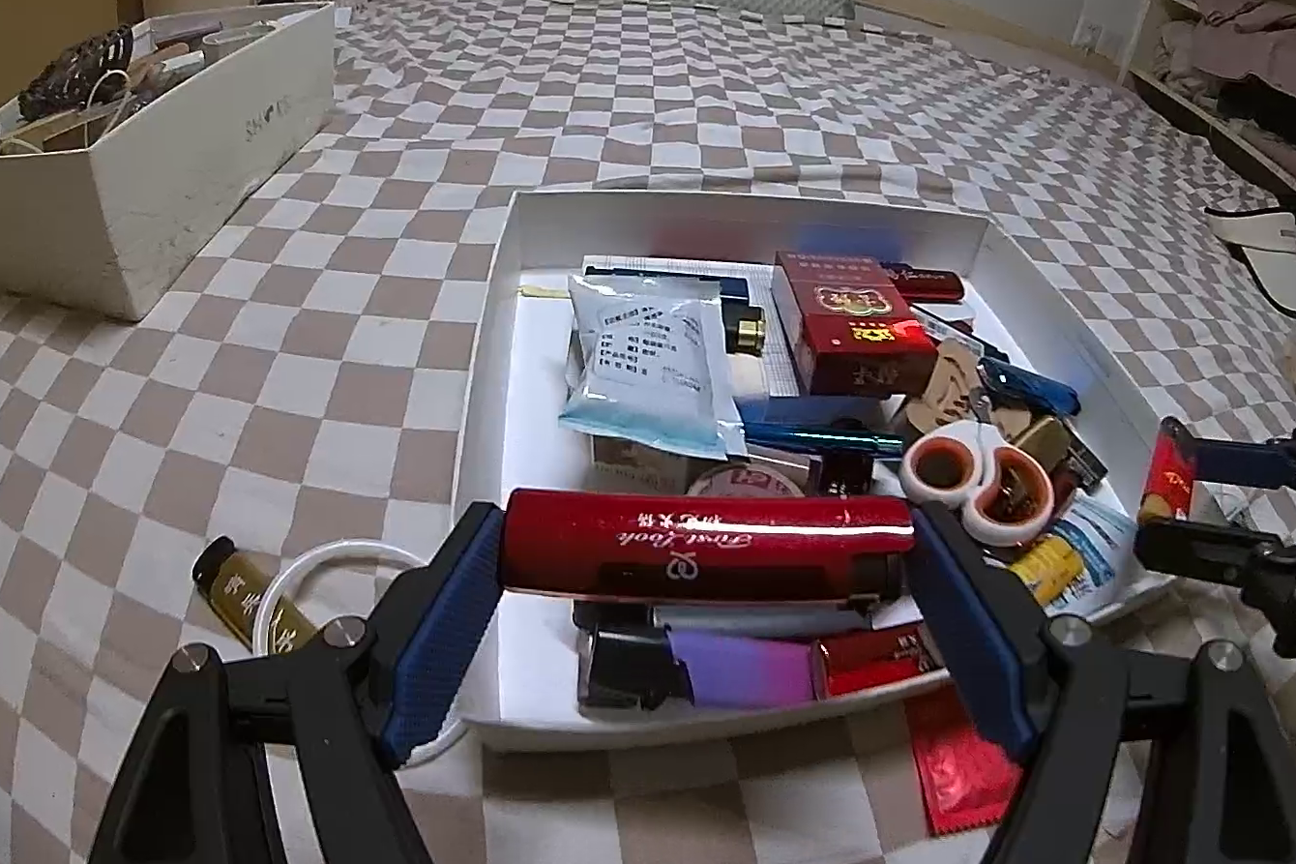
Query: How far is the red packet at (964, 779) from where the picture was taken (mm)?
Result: Somewhere near 147 millimetres.
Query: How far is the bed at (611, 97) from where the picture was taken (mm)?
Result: Somewhere near 541 millimetres.
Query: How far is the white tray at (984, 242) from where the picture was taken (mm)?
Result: Somewhere near 376 millimetres.
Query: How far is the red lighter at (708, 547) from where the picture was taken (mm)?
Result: Somewhere near 100 millimetres.
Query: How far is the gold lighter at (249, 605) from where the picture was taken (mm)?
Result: Somewhere near 145 millimetres.
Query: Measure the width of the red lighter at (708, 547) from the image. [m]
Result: About 0.019 metres, judging by the image.
